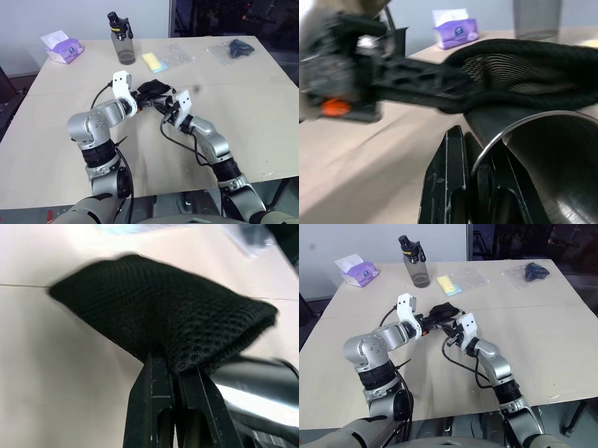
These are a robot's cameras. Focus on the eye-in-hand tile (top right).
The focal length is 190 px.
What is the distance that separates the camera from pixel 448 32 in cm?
56.0

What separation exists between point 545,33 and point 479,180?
36.9cm

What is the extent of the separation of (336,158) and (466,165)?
9.39 inches

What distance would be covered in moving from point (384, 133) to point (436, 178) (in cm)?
21.9

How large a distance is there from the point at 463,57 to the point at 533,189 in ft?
0.226

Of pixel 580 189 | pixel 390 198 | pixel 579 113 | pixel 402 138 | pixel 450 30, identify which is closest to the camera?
pixel 579 113

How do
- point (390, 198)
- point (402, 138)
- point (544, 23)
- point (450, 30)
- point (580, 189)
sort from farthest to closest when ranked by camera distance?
point (450, 30) → point (544, 23) → point (402, 138) → point (390, 198) → point (580, 189)

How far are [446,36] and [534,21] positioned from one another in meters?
0.285

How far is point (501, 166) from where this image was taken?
0.061m

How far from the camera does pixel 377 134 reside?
0.263 meters

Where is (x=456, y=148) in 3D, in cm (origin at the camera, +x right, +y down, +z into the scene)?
(0.4, 1.4, 6.9)

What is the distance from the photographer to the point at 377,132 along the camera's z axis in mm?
268

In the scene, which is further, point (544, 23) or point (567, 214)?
point (544, 23)

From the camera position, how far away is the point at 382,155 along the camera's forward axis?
0.730 feet

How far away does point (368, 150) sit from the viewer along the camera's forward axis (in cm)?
23.7

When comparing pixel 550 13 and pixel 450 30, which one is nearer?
pixel 550 13

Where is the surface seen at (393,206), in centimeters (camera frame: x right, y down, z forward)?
(-4.7, 8.3, 16.1)

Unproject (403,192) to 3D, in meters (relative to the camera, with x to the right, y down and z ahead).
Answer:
(-0.040, 0.075, 0.171)

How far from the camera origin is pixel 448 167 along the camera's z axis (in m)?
0.061

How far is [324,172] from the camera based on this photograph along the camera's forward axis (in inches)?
8.74

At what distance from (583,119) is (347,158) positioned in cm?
25.2

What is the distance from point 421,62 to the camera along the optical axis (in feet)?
0.339

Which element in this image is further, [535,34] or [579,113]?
[535,34]
